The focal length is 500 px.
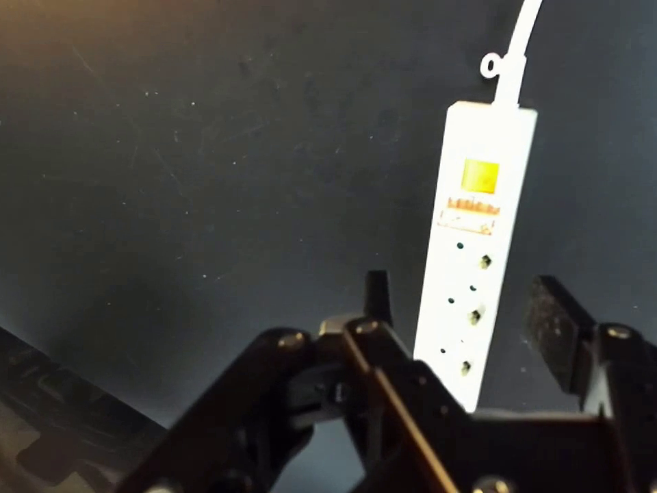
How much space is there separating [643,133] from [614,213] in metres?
0.052

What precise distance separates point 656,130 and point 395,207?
0.176 m

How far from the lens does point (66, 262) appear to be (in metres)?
0.557

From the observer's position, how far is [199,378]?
532 mm

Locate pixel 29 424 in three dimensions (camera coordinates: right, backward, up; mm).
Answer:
(-475, -849, -285)

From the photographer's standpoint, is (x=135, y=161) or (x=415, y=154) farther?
(x=135, y=161)

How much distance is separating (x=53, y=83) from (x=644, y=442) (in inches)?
20.90

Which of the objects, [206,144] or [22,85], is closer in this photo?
[206,144]

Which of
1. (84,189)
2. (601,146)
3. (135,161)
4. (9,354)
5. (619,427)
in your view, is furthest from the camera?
(9,354)

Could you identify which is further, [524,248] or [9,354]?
[9,354]

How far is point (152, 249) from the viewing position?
498 millimetres

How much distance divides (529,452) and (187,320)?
462mm

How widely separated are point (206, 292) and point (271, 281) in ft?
0.248

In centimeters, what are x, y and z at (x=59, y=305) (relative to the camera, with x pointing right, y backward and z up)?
(-29.7, -58.7, -6.5)

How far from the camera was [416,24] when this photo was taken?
326 millimetres

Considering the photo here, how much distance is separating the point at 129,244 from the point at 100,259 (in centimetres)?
4.7

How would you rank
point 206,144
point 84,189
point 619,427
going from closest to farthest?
point 619,427 < point 206,144 < point 84,189

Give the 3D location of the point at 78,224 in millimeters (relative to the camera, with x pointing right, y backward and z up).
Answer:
(-250, -529, 22)

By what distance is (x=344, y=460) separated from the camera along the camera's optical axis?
49.4cm

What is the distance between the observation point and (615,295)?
32.8 centimetres

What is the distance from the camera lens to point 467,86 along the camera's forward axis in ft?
1.067

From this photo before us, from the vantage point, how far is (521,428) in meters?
0.090

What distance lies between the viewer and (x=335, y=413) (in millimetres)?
121
